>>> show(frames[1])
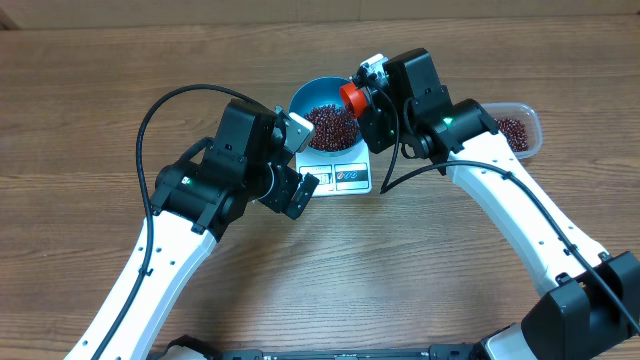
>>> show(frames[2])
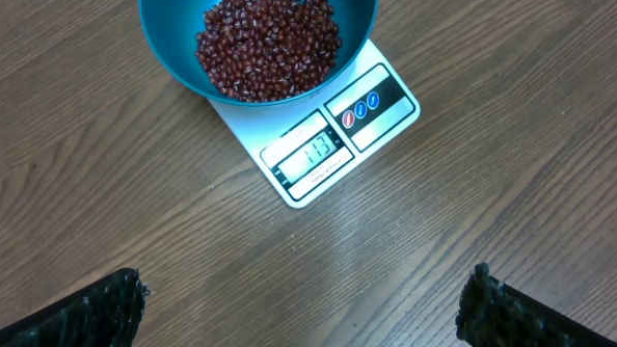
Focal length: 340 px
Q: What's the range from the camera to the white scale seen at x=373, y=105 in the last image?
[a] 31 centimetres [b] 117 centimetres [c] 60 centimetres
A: a
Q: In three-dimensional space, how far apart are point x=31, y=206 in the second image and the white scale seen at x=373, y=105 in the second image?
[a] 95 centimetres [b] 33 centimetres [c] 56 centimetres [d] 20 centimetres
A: b
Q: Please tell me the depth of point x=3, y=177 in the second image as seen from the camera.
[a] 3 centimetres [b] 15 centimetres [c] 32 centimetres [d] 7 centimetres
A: c
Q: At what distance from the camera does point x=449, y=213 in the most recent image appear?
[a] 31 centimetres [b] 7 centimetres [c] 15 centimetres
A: a
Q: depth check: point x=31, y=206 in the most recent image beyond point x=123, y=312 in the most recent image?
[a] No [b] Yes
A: b
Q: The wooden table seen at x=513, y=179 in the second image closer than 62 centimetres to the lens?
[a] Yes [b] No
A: a
